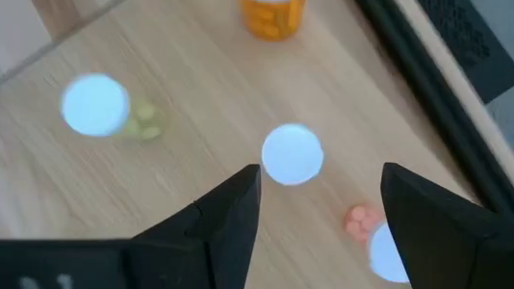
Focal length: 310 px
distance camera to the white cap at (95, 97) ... 13.5 cm.
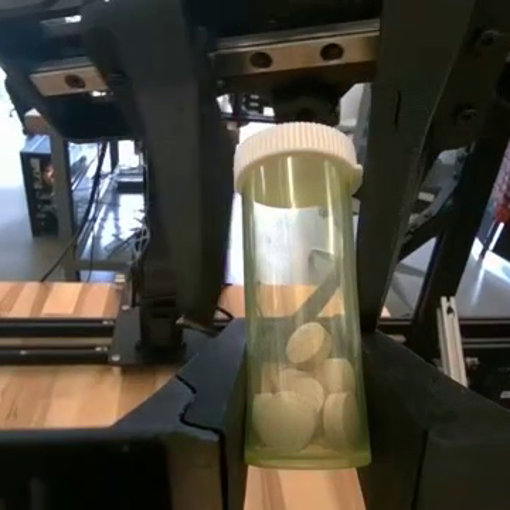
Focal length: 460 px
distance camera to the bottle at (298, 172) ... 9.0 cm.
